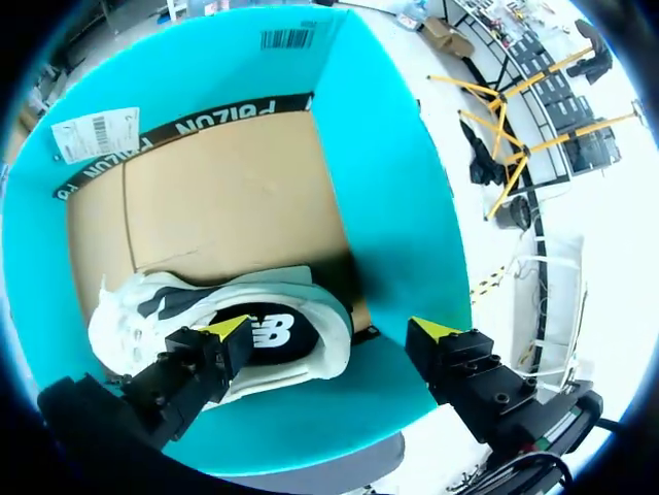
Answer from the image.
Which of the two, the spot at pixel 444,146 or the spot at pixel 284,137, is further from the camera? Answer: the spot at pixel 444,146
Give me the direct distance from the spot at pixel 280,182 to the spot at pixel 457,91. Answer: 2.25 m
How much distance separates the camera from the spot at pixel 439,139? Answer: 1.31 m
